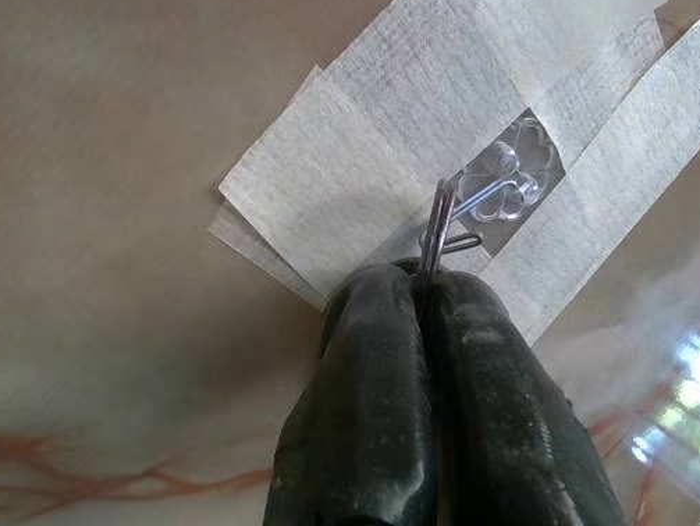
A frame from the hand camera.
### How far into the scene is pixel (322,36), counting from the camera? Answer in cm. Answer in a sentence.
Relative to the camera, pixel (322,36) sits at a depth of 8.4 centimeters.

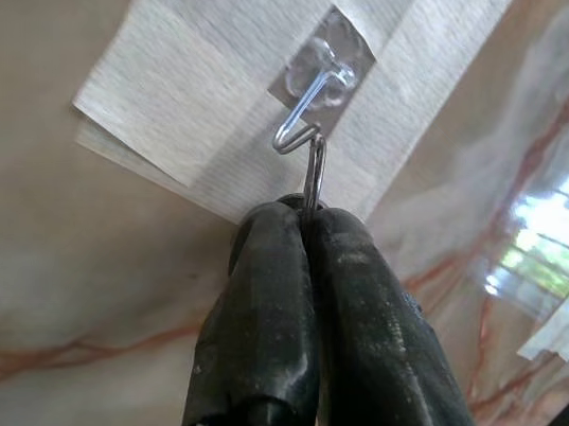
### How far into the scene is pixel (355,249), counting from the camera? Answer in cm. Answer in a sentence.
Relative to the camera, pixel (355,249) sits at a depth of 8.6 centimeters.

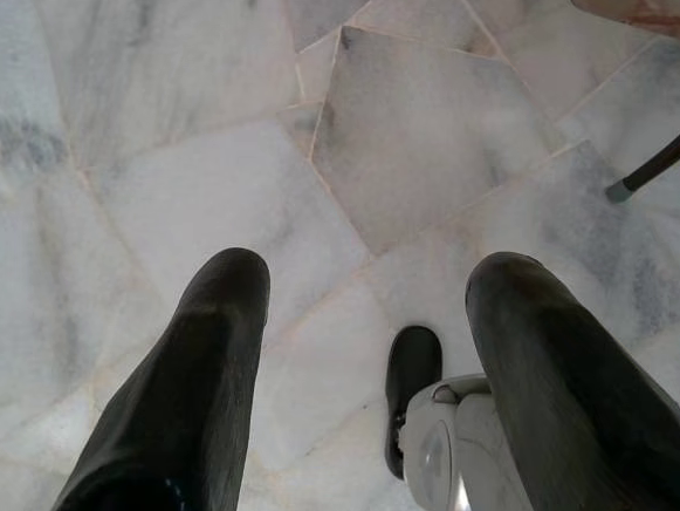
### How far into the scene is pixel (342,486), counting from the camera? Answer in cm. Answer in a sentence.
Relative to the camera, pixel (342,486) sits at a depth of 61.6 centimeters.

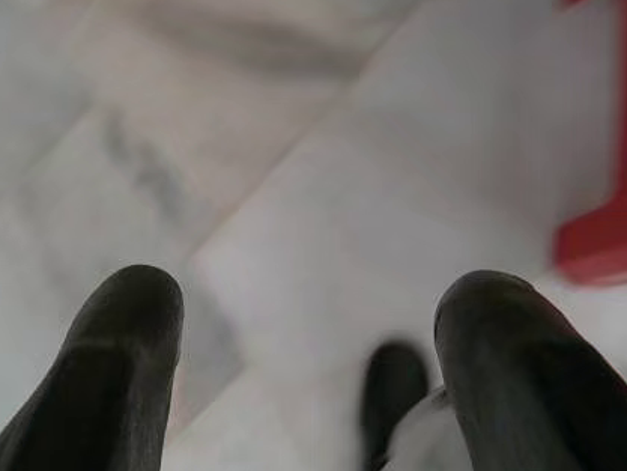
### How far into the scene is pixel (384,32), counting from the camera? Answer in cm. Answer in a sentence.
Relative to the camera, pixel (384,32) sits at a depth of 69.4 centimeters.

